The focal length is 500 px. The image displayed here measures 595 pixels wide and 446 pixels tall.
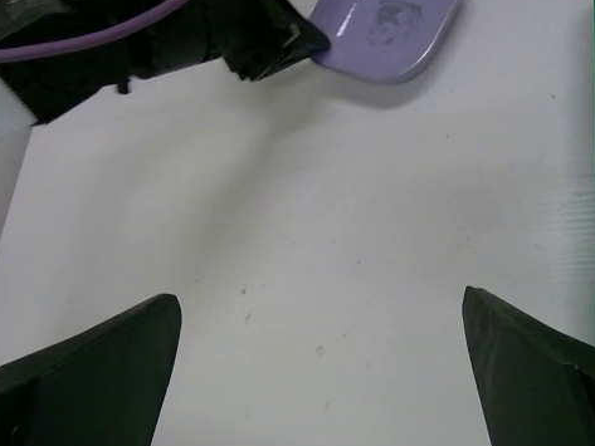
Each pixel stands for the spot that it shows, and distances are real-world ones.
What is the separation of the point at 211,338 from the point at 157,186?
0.21 meters

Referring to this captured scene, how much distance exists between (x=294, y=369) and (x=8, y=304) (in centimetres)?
52.1

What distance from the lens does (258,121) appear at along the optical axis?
0.55 meters

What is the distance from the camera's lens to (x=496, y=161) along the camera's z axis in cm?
37.9

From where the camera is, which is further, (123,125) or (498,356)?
(123,125)

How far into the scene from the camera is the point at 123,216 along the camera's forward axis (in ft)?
2.11

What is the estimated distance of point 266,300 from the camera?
47.3 cm

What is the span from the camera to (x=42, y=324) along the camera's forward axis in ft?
2.23

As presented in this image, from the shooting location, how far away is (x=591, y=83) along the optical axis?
1.158ft

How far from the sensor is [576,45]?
36.8 centimetres

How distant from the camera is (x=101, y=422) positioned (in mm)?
102

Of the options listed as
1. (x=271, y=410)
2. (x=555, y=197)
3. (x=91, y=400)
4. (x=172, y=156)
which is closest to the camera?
(x=91, y=400)

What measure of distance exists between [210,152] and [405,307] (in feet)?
1.00

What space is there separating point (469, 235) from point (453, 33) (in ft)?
0.62

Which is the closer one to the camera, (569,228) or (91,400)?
(91,400)

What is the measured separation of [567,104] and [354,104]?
0.19 meters

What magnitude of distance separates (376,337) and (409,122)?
0.19 metres

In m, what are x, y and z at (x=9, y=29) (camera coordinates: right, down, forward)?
(-0.167, -0.112, 0.304)

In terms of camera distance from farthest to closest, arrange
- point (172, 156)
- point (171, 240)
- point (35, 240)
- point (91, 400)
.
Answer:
point (35, 240) → point (172, 156) → point (171, 240) → point (91, 400)

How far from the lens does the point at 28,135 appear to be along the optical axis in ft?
2.97

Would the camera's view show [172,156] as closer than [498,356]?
No

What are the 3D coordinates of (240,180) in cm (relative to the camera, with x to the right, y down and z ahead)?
(-5.9, -4.5, 53.8)

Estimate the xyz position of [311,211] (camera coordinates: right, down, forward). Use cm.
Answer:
(1.4, -1.0, 47.1)
